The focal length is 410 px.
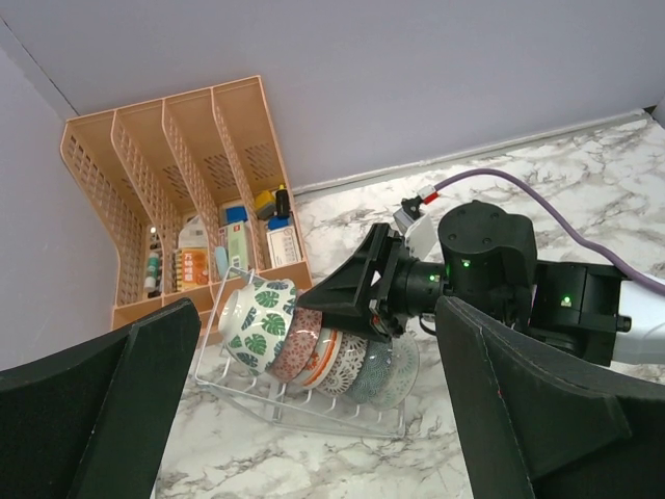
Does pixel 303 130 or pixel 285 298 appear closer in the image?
pixel 285 298

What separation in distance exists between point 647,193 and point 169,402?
94.4 centimetres

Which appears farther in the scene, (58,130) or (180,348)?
(58,130)

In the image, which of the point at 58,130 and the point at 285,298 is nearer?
the point at 285,298

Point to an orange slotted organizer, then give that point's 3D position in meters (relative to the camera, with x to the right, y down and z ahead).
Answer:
[166, 173], at (-0.324, -0.157, 0.775)

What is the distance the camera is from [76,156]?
65.7cm

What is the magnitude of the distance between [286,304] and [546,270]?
0.261m

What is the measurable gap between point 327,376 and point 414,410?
0.193 m

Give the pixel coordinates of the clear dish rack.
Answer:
(312, 409)

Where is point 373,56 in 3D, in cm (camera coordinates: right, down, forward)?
(6.4, -33.9, 69.4)

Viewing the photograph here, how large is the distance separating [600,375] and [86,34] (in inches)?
29.04

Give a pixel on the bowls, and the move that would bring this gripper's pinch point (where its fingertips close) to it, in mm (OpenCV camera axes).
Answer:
(327, 352), offset (-3, 94, 319)

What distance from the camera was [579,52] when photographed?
77.3cm

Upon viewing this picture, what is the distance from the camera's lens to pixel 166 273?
0.707 meters

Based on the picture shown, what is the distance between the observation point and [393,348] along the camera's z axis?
1.699 feet

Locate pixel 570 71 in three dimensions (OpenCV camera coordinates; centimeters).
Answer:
(46.6, -36.5, 80.0)

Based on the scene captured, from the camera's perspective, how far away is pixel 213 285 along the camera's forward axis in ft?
2.169

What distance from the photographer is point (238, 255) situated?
0.711 meters

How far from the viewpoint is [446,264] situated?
13.68 inches

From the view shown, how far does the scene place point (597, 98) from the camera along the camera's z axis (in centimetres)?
87.0
